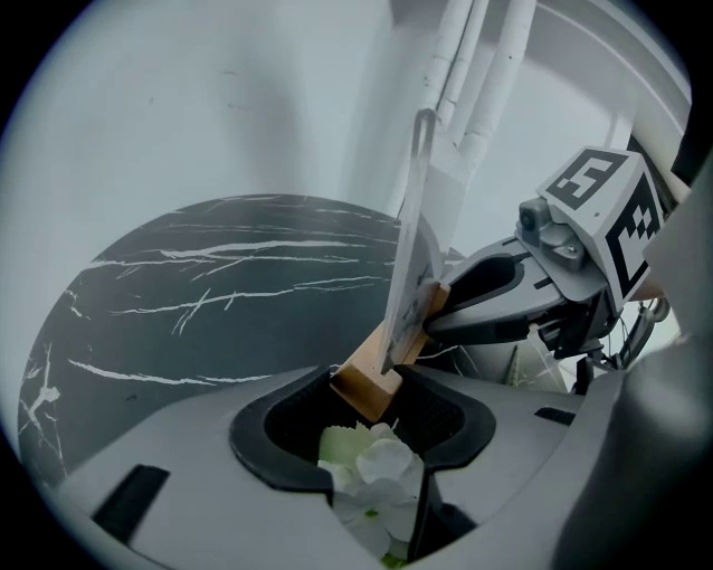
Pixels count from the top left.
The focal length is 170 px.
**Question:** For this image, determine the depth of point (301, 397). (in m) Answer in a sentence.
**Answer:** Point (301, 397) sits 0.077 m from the camera.

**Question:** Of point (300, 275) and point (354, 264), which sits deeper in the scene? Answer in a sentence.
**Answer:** In this photo, of point (300, 275) and point (354, 264), the more distant one is point (354, 264).

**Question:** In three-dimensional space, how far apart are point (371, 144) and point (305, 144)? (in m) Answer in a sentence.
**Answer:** A string stretched from point (371, 144) to point (305, 144) would measure 0.293 m.

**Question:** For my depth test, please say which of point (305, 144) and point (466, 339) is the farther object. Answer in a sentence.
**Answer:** Between point (466, 339) and point (305, 144), the one that lies farther from the camera is point (305, 144).

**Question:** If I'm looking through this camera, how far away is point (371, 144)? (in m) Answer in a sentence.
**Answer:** In camera coordinates, point (371, 144) has a depth of 0.567 m.

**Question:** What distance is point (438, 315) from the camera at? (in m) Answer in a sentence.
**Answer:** Point (438, 315) sits 0.127 m from the camera.

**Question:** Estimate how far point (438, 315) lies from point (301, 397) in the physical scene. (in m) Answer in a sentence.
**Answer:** Point (438, 315) lies at a distance from point (301, 397) of about 0.113 m.

